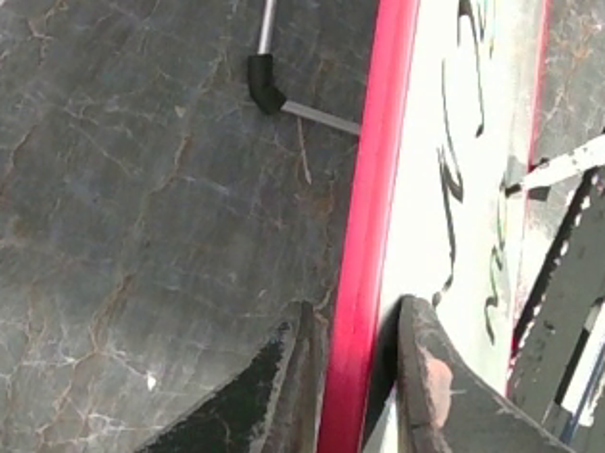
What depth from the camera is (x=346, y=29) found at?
1.252 feet

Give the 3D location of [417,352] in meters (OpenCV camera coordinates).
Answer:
(0.016, 0.017, 0.112)

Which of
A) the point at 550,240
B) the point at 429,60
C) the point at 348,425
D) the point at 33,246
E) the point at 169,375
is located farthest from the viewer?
the point at 550,240

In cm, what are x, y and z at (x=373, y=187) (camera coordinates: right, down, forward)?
(1.1, -0.6, 12.4)

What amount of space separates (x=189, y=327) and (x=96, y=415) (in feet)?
0.157

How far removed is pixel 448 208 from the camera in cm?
16.9

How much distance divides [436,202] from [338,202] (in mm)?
219

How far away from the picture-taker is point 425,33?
133mm

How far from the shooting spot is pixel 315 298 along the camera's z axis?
1.199ft

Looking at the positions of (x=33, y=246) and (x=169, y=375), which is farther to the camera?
(x=169, y=375)

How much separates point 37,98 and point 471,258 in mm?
178

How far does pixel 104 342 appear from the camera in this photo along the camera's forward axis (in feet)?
1.029

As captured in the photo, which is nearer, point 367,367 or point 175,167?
point 367,367

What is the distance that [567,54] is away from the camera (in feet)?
1.541

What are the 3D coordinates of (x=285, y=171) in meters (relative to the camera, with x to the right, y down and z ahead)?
(-0.007, -0.024, 0.360)

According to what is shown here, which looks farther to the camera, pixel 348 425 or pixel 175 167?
pixel 175 167

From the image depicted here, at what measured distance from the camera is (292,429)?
9.3 centimetres

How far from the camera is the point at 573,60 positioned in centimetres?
47.2

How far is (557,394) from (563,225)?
0.094 m

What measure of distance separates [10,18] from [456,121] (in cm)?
19.6

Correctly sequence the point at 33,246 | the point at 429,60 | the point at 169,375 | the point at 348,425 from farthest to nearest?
the point at 169,375
the point at 33,246
the point at 429,60
the point at 348,425

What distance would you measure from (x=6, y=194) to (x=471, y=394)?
0.776 ft

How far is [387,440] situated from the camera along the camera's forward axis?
13.1 cm
